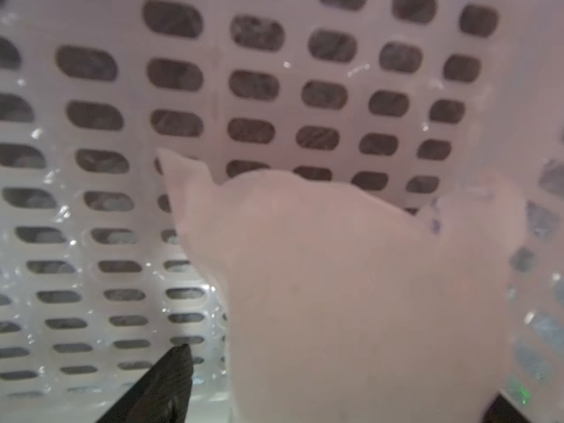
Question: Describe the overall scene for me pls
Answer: A pale pink object with two ear-like points is up close in front of the camera, slightly blurry. Behind it is a white, translucent plastic surface with rows of rounded slots, like the inside of a basket. Dark parts show at the bottom edge on either side of the pink object.

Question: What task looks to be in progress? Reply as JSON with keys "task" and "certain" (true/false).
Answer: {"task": "picking up a pale pink object from a white slotted basket or placing it in", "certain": false}

Question: I'm wondering how far the spot at pixel x=213, y=99 is from the white perforated basket at x=68, y=117.
Answer: The direct distance between the white perforated basket at x=68, y=117 and the spot at pixel x=213, y=99 works out to 0.032 meters.

Question: Looking at this photo, is the spot at pixel x=6, y=344 farther from the camera than the white perforated basket at x=68, y=117? (Y/N)
Answer: Y.

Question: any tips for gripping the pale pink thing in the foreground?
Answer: Grip gently around its sides.

